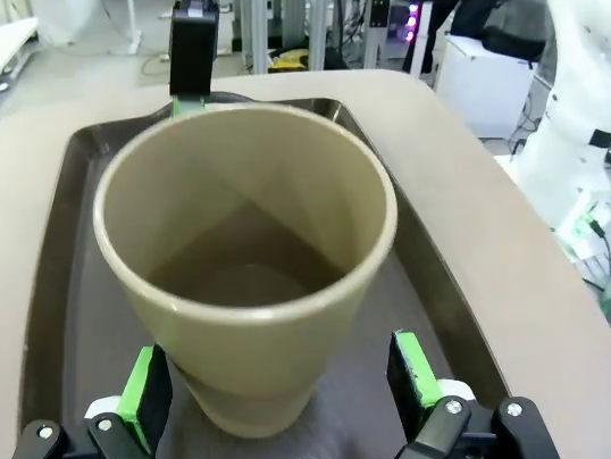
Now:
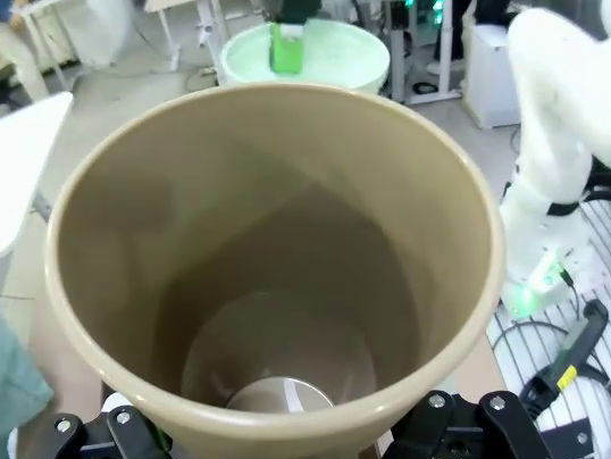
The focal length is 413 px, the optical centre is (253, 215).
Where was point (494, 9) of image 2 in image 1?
[472, 23]
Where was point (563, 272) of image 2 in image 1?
[593, 222]
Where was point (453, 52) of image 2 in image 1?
[423, 64]
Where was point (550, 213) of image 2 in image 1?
[591, 143]
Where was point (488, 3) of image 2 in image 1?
[467, 16]
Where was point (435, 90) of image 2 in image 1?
hidden
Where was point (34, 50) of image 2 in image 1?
out of view
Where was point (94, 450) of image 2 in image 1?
on the gripper
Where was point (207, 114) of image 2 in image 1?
moved
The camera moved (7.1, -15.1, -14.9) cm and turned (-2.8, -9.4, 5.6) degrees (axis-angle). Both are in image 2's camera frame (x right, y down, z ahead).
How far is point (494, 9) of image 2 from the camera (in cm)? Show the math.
In image 1: (472, 23)
Lens distortion: too large to triangulate
Depth ≈ 167.1 cm
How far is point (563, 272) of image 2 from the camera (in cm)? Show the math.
In image 1: (593, 222)
Lens distortion: too large to triangulate
Depth ≈ 51.5 cm
